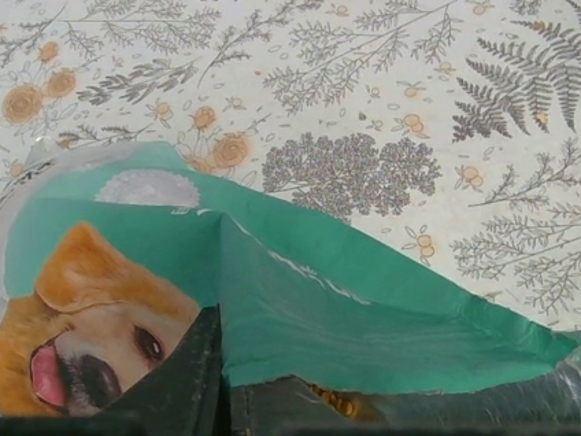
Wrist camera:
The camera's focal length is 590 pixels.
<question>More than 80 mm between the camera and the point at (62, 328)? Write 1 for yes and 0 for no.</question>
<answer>1</answer>
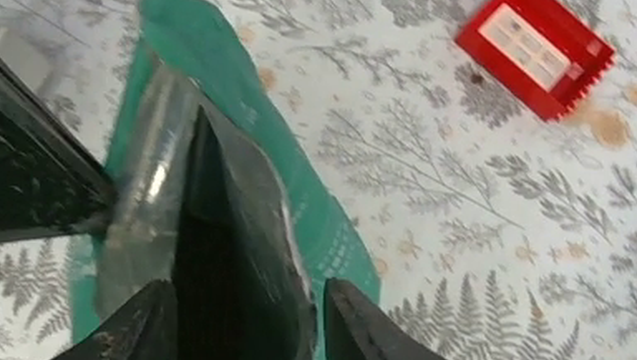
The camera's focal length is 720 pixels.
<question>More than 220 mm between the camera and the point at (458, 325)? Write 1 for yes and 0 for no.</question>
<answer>1</answer>
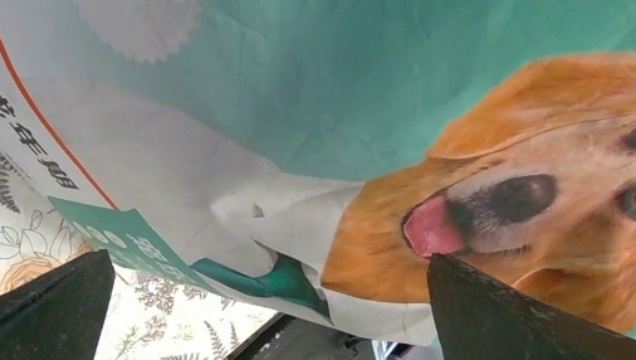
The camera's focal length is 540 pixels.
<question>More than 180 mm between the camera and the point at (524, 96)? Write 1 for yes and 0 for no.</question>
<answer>0</answer>
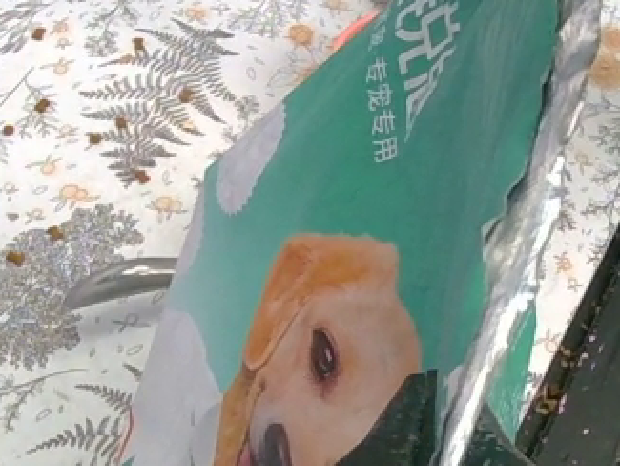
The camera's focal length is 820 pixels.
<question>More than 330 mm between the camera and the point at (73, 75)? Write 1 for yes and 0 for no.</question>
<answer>1</answer>
